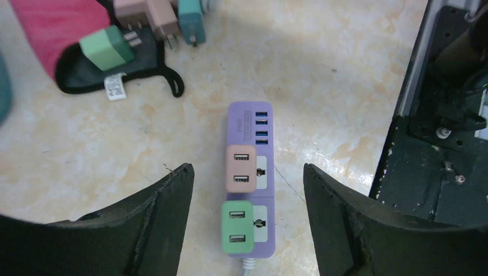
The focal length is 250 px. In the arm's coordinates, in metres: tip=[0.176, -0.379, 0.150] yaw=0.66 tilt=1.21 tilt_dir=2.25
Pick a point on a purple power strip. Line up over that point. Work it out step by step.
Purple power strip: at (243, 126)
Where the gripper would land: (251, 184)
Offset right in the image ≈ -0.010 m
Offset up in the image ≈ 0.067 m
Image right, in the arm's axes = (cos(yaw), sin(yaw)) = (cos(0.66), sin(0.66)) = (0.790, 0.613)
Image up, in the arm's axes = (-sin(yaw), cos(yaw)) = (-0.613, 0.790)
Move = offset right * image right + offset up * image up = -0.010 * (0.790, 0.613) + 0.067 * (-0.613, 0.790) = (-0.049, 0.047) m
Target = tip + move = (0.176, -0.379) + (-0.049, 0.047) = (0.127, -0.332) m
Distance to move = sqrt((-0.049)^2 + 0.047^2) = 0.068 m
Lined up already (within 0.02 m)? 0.068 >= 0.02, so no
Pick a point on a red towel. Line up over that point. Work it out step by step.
Red towel: at (58, 21)
Where the gripper would land: (251, 184)
Offset right in the image ≈ -0.253 m
Offset up in the image ≈ 0.220 m
Image right, in the arm's axes = (cos(yaw), sin(yaw)) = (cos(0.66), sin(0.66)) = (0.790, 0.613)
Image up, in the arm's axes = (-sin(yaw), cos(yaw)) = (-0.613, 0.790)
Move = offset right * image right + offset up * image up = -0.253 * (0.790, 0.613) + 0.220 * (-0.613, 0.790) = (-0.335, 0.019) m
Target = tip + move = (0.176, -0.379) + (-0.335, 0.019) = (-0.159, -0.360) m
Distance to move = sqrt((-0.335)^2 + 0.019^2) = 0.336 m
Lined up already (within 0.02 m)? 0.336 >= 0.02, so no
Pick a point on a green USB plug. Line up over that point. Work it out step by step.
Green USB plug: at (106, 46)
Where the gripper would land: (251, 184)
Offset right in the image ≈ -0.166 m
Offset up in the image ≈ 0.162 m
Image right, in the arm's axes = (cos(yaw), sin(yaw)) = (cos(0.66), sin(0.66)) = (0.790, 0.613)
Image up, in the arm's axes = (-sin(yaw), cos(yaw)) = (-0.613, 0.790)
Move = offset right * image right + offset up * image up = -0.166 * (0.790, 0.613) + 0.162 * (-0.613, 0.790) = (-0.230, 0.026) m
Target = tip + move = (0.176, -0.379) + (-0.230, 0.026) = (-0.054, -0.353) m
Distance to move = sqrt((-0.230)^2 + 0.026^2) = 0.231 m
Lined up already (within 0.02 m)? 0.231 >= 0.02, so no
